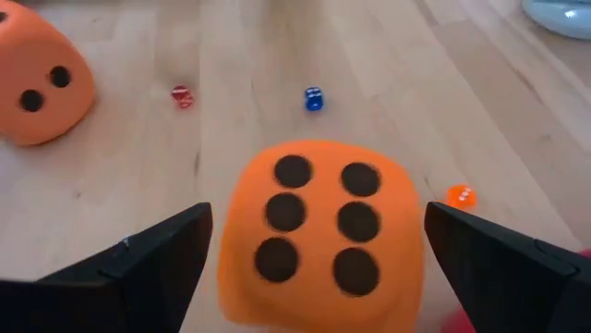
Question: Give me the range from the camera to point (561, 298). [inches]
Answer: Approximately 2.3 in.

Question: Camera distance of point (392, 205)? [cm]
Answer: Close to 11.8 cm.

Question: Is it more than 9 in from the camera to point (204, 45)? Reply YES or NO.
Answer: YES

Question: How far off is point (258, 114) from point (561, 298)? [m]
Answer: Close to 0.225 m.

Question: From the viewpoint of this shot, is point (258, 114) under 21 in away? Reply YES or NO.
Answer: YES

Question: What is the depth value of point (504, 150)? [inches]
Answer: It's roughly 8.9 in from the lens.

